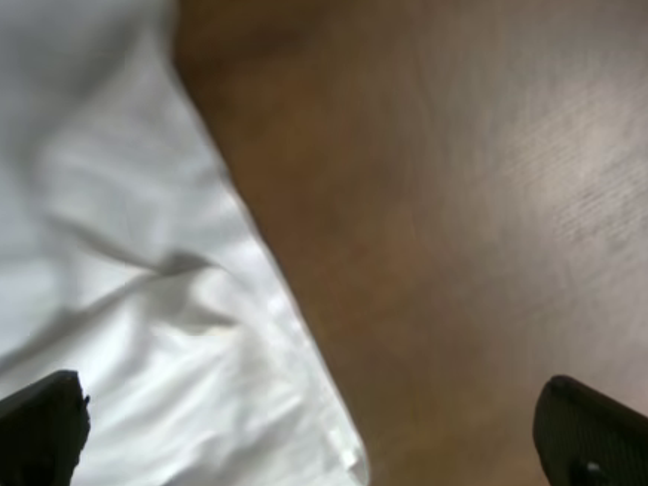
1. Give me the range from the camera to the white fabric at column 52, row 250. (Unit: inches) A rough figure will do.
7 in
2. how much to nudge the hand left or right for the white fabric
(Unit: inches) A rough figure will do.
left 4 in
